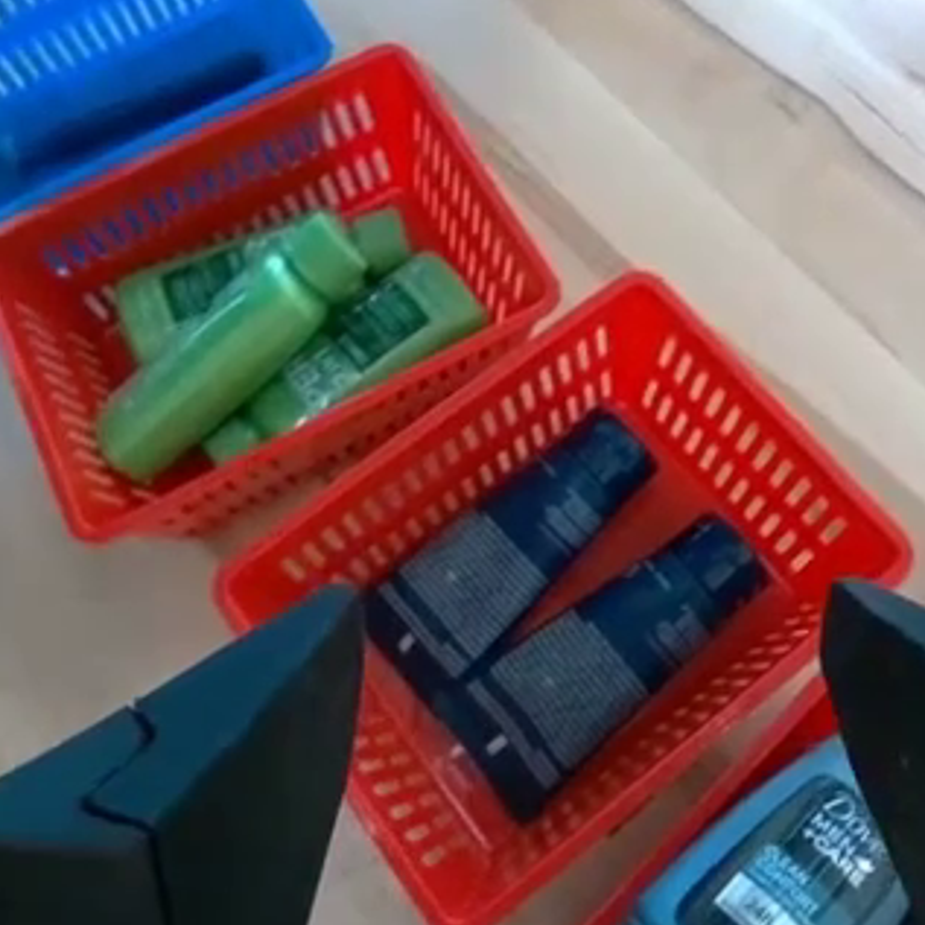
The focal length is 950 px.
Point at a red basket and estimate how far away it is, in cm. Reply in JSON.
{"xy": [348, 144], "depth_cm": 32.4}
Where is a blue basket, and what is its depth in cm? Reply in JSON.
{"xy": [24, 65], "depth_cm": 35.8}
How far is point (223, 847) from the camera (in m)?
0.068
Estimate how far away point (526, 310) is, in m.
0.269
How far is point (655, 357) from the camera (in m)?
0.285
